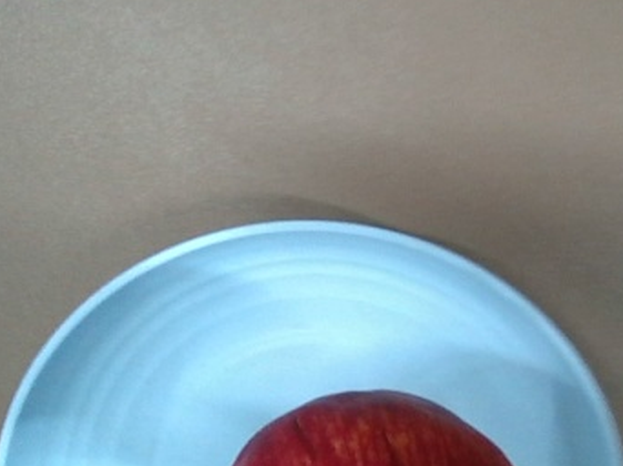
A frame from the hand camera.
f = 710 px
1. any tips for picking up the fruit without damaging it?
Grip it gently around its sides with light force so the skin doesn't bruise.
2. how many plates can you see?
just one
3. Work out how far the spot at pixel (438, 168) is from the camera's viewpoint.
221 mm
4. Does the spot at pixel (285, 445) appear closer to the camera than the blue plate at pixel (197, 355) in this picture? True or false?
true
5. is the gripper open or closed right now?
Can't tell, no gripper fingers are visible in this photo.
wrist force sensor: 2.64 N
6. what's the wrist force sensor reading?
The wrist force sensor reads 2.64 N.
